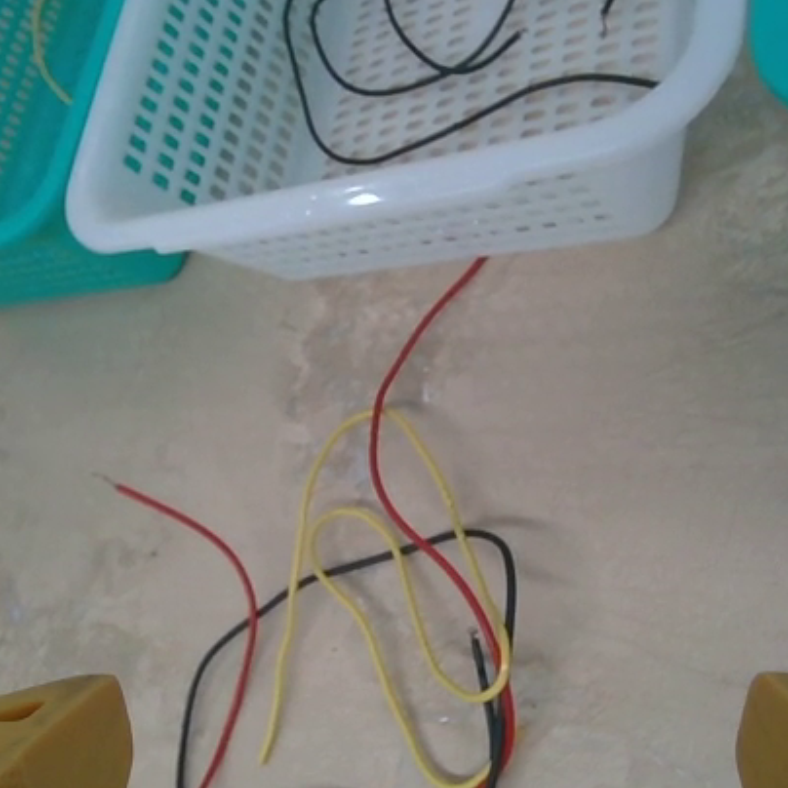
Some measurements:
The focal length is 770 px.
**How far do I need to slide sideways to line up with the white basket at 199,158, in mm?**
Left: 111 millimeters.

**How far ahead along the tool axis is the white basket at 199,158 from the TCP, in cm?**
31.0 centimeters.

